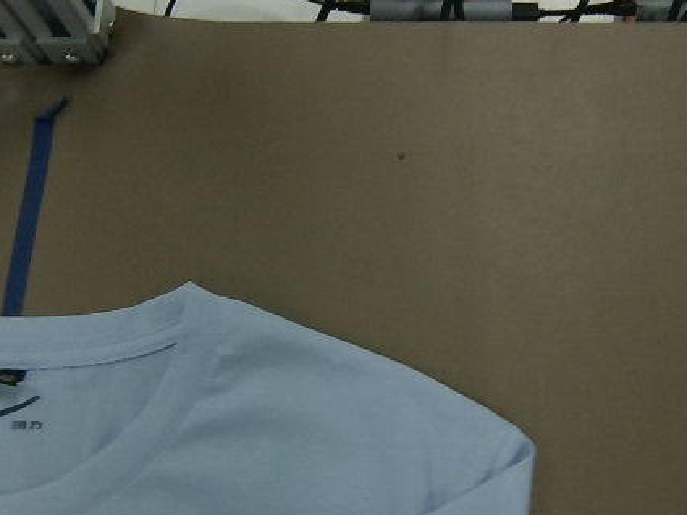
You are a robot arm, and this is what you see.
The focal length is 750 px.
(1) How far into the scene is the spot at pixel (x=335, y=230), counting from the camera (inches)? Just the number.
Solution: 14.7
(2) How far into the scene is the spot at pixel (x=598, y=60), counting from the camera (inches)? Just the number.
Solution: 15.4
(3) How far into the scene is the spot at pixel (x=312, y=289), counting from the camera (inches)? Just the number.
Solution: 14.4
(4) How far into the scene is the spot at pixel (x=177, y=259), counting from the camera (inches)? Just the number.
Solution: 14.8
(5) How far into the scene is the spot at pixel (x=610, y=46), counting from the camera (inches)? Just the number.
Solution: 15.5
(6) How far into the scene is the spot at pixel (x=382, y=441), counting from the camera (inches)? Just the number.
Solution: 13.0
